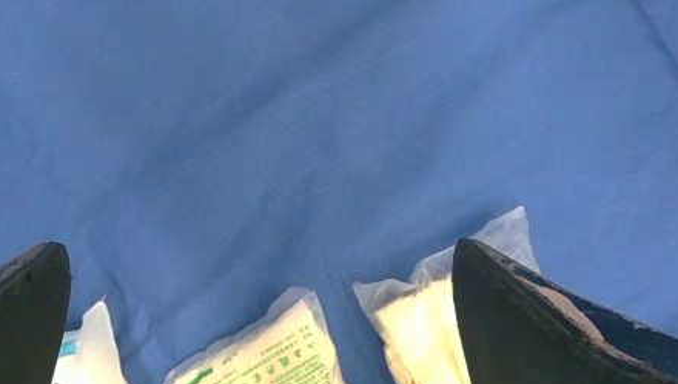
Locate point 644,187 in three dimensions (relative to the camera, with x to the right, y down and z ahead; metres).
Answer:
(0.155, -0.003, 0.359)

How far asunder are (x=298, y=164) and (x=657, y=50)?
0.635ft

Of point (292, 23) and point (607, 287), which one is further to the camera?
point (607, 287)

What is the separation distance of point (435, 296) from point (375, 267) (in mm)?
33

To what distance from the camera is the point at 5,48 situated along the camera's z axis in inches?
12.54

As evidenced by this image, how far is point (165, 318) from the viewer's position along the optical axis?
33.2cm

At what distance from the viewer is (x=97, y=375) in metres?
0.29

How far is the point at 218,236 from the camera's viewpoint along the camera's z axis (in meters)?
0.33

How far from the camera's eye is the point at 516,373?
4.52 inches

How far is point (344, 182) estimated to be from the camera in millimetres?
340

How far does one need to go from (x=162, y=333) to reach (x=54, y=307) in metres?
0.21

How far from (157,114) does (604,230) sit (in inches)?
9.28

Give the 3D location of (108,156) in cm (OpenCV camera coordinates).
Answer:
(-11.7, -1.8, 32.6)

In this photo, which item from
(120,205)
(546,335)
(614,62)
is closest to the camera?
(546,335)

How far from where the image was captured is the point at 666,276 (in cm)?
36.2

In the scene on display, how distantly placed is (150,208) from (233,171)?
0.05 metres

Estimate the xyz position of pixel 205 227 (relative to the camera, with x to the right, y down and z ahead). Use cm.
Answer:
(-6.8, 1.8, 33.3)

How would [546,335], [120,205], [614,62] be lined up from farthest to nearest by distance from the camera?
[614,62] → [120,205] → [546,335]

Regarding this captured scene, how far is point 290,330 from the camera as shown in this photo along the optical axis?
0.32 metres

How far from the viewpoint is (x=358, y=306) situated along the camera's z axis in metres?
0.34

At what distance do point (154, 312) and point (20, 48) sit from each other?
0.492 ft

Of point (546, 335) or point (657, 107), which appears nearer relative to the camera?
point (546, 335)
